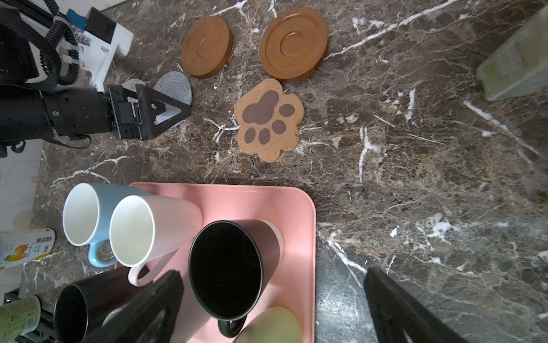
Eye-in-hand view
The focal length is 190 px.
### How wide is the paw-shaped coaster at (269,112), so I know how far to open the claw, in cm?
About 11.6 centimeters.

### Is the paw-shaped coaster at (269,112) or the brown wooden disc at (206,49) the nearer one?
It's the paw-shaped coaster.

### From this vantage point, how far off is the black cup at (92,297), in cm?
Looks like 26.8 centimeters.

